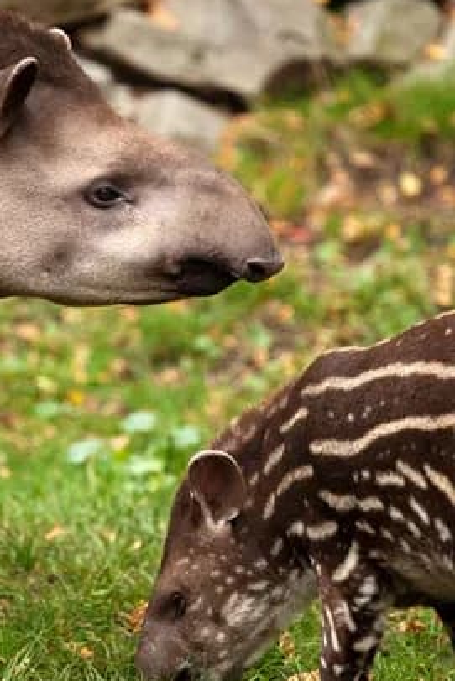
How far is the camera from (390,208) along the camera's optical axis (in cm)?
1336

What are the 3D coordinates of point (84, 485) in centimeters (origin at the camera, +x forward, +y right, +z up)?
(890, -70, -71)

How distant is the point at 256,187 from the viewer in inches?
530

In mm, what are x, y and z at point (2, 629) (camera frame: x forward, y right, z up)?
(6502, -809, -1041)

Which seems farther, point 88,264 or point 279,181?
point 279,181

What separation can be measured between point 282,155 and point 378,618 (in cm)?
858

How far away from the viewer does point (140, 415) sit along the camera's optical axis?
10522 mm

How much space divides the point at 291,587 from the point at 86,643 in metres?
0.91

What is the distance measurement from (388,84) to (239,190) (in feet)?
29.1

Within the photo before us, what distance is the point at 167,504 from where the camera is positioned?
8184 mm

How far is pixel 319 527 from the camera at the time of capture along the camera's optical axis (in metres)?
5.68

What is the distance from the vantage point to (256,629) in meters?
6.18

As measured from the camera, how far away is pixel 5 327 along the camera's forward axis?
41.0 feet

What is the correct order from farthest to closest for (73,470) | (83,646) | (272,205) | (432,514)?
1. (272,205)
2. (73,470)
3. (83,646)
4. (432,514)

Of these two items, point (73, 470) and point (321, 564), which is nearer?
point (321, 564)

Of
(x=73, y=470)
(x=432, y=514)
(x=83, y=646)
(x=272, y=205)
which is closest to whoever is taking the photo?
(x=432, y=514)

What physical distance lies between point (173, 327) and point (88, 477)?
3.33 meters

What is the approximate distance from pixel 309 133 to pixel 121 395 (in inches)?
131

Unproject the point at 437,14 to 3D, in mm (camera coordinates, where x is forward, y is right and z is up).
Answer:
(15408, 1776, 2763)

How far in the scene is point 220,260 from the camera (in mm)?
5848

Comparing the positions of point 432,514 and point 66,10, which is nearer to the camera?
point 432,514

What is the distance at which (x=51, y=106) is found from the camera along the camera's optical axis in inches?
239

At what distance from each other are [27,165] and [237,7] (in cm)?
926
